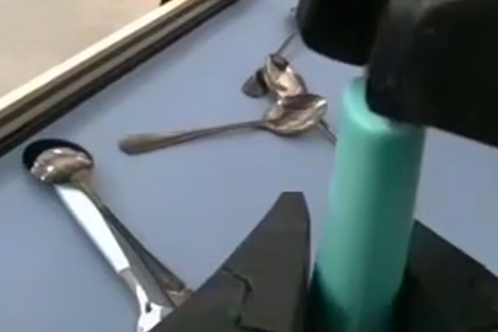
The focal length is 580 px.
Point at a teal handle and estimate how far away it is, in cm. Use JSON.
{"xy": [367, 229], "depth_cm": 7.2}
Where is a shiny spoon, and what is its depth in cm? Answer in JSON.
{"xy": [296, 112], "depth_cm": 47.8}
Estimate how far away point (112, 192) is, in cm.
38.2
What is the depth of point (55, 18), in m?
1.872
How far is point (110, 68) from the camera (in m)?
0.451
